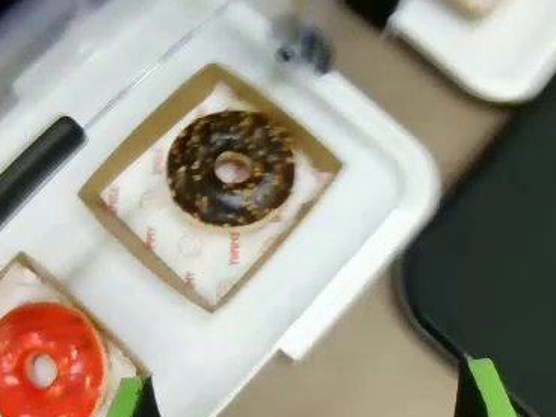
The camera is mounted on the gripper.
In the image, the shallow brown cardboard tray @ (x=198, y=86) is, relative to the red donut @ (x=41, y=330), on the right.
The red donut @ (x=41, y=330), compared to the chocolate donut @ (x=245, y=139), appears on the left side in the image.
Sliding the chocolate donut @ (x=245, y=139) over to the red donut @ (x=41, y=330) would move it in the image in this vertical direction: down.
In this shot, the vertical image direction of the red donut @ (x=41, y=330) with respect to the shallow brown cardboard tray @ (x=198, y=86) is down.
